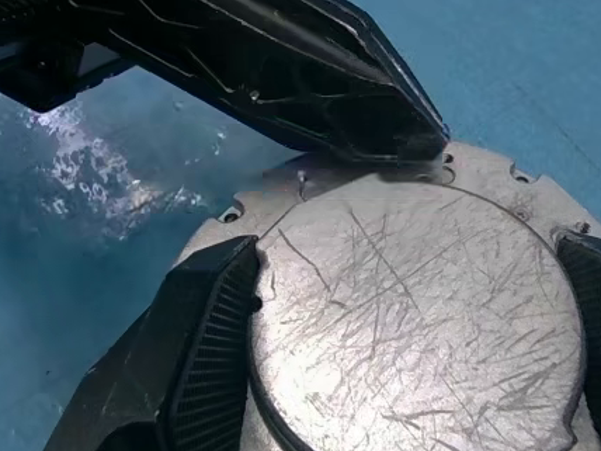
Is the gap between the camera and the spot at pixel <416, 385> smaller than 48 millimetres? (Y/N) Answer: N
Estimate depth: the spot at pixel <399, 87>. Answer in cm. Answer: around 10.1 centimetres
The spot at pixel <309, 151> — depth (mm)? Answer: around 115 millimetres
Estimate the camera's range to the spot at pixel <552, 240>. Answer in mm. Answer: around 101 millimetres
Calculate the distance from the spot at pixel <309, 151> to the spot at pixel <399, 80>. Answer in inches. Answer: around 0.9 inches
